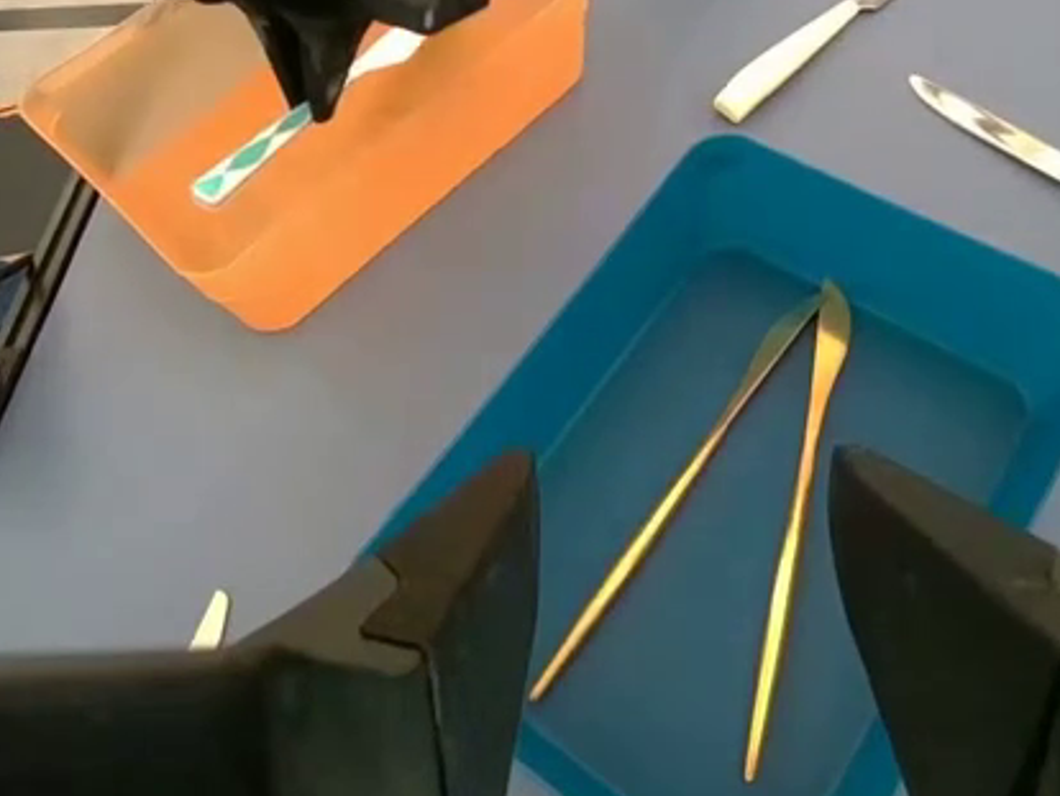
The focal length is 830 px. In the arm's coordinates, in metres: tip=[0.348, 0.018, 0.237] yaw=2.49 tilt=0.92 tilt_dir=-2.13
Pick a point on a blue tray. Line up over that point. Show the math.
Blue tray: at (989, 323)
Spot straight below the gripper: (699, 739)
Offset right in the picture ≈ 0.134 m
Offset up in the picture ≈ 0.155 m
Picture right, in the arm's axes = (cos(yaw), sin(yaw)) = (cos(2.49), sin(2.49)) = (-0.795, 0.606)
Picture up, in the arm's axes = (-sin(yaw), cos(yaw)) = (-0.606, -0.795)
Move = offset right × picture right + offset up × picture up = 0.134 × (-0.795, 0.606) + 0.155 × (-0.606, -0.795) = (-0.200, -0.042) m
Target = tip + move = (0.348, 0.018) + (-0.200, -0.042) = (0.148, -0.024) m
Distance to move = √((-0.200)² + (-0.042)²) = 0.204 m
Lined up already (within 0.02 m)? 0.204 ≥ 0.02, so no
